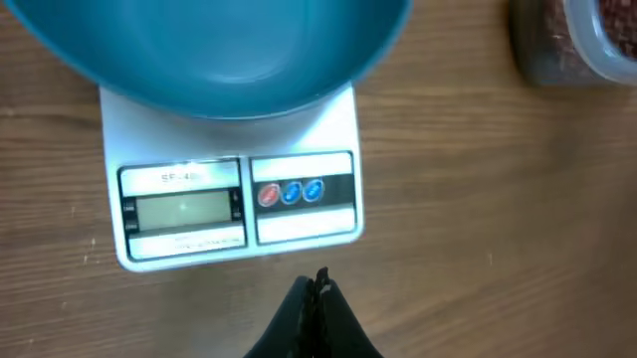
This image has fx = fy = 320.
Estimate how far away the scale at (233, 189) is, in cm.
18.9
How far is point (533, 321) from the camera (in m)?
0.269
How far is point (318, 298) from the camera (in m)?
0.079
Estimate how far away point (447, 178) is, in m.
0.256
